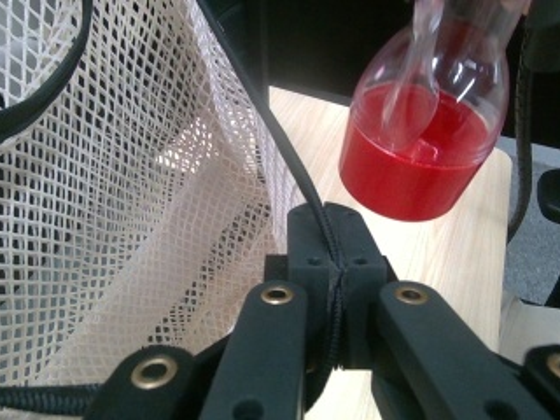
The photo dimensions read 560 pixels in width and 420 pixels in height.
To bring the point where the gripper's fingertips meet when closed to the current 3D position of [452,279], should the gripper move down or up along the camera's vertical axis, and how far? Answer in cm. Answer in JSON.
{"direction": "down", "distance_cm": 5.9}

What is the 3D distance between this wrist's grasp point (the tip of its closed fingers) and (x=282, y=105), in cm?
47.2

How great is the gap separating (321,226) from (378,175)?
78mm

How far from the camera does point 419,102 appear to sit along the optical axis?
0.14m

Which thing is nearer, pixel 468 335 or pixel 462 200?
pixel 468 335

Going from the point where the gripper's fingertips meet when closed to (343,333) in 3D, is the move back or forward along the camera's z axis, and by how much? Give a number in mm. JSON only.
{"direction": "back", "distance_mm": 32}

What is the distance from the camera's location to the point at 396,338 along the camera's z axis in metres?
0.06

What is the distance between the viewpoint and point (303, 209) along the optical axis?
120mm

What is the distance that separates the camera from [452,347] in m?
0.06

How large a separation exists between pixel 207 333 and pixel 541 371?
0.954ft

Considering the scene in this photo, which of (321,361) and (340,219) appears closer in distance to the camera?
(321,361)

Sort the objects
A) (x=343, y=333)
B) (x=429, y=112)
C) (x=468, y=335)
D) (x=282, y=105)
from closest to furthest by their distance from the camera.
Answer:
1. (x=468, y=335)
2. (x=343, y=333)
3. (x=429, y=112)
4. (x=282, y=105)

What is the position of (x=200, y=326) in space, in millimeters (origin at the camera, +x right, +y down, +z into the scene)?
(-67, 98, 319)

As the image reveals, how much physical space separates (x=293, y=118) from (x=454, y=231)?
0.865 feet

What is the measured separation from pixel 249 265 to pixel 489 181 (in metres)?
0.31

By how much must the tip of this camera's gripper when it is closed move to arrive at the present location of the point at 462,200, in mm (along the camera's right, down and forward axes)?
(201, -19, 322)

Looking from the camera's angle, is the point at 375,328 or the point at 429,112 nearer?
the point at 375,328

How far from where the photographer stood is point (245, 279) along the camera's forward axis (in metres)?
0.35

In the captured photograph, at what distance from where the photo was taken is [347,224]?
0.10m

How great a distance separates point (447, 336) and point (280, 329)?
0.03m

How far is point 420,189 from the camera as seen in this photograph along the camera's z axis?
0.529ft

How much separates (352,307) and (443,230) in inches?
14.25

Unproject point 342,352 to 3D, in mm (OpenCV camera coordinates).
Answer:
(13, 31, 81)

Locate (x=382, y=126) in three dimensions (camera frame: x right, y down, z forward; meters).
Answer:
(0.042, -0.034, 0.154)

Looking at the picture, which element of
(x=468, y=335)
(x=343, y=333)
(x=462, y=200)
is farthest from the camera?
(x=462, y=200)

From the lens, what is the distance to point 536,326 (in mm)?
404

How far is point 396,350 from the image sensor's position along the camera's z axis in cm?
6.4
